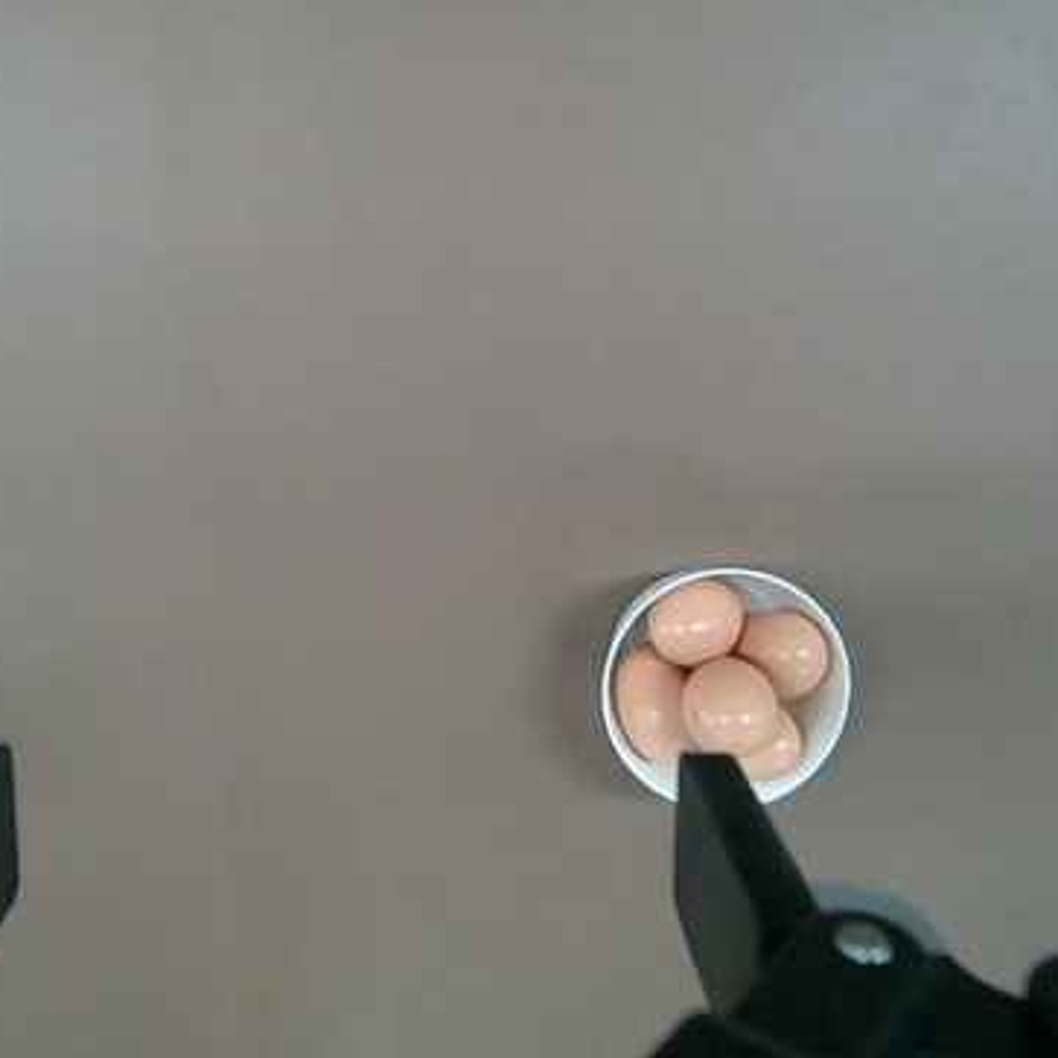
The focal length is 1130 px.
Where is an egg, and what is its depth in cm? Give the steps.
Position in the image: (698, 622)
Endpoints: (651, 640), (738, 606)
Size in pixels = sqrt((738 - 651)^2 + (640 - 606)^2) = 93 px
Actual size: about 4.3 cm
Distance = focal length * actual size / size in pixels = 1130 * 4.3 / 93 = 52.2 cm
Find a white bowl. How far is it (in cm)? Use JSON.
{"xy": [820, 712], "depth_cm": 53.3}
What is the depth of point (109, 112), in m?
0.544
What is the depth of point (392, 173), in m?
0.548
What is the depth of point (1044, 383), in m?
0.558
